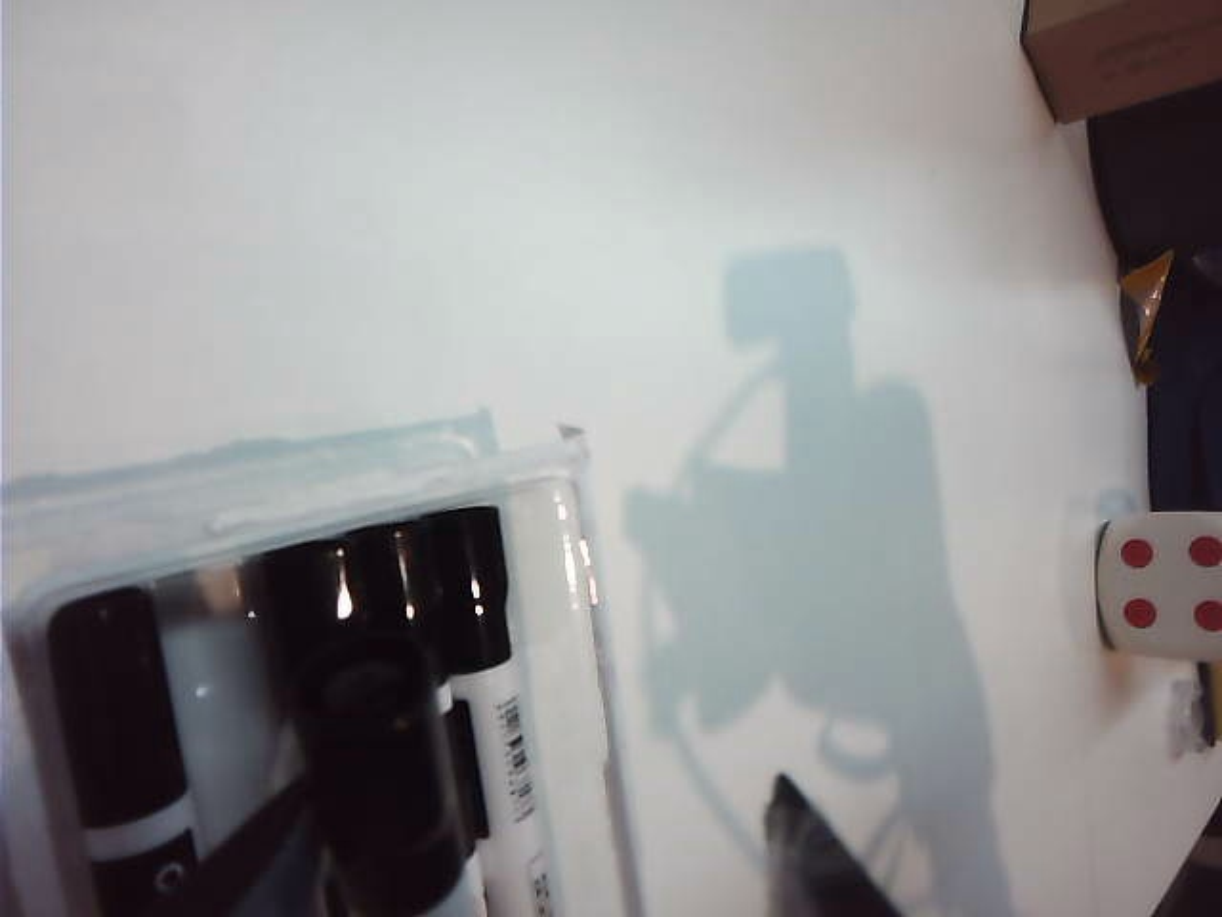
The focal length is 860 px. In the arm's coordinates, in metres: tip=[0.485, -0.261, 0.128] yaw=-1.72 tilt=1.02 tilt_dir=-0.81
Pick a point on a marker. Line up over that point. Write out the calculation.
Marker: at (107, 667)
Going straight down, the gripper lands at: (334, 766)
Error right in the picture ≈ -0.028 m
Error up in the picture ≈ 0.013 m
Picture right, in the arm's axes = (cos(yaw), sin(yaw)) = (cos(-1.72), sin(-1.72)) = (-0.149, -0.989)
Picture up, in the arm's axes = (-sin(yaw), cos(yaw)) = (0.989, -0.149)
Move = error right * picture right + error up * picture up = -0.028 * (-0.149, -0.989) + 0.013 * (0.989, -0.149) = (0.017, 0.026) m
Goal = tip + move = (0.485, -0.261) + (0.017, 0.026) = (0.502, -0.235) m
Length of the move = sqrt(0.017^2 + 0.026^2) = 0.031 m
Lined up before the move (within 0.02 m)? 0.031 >= 0.02, so no
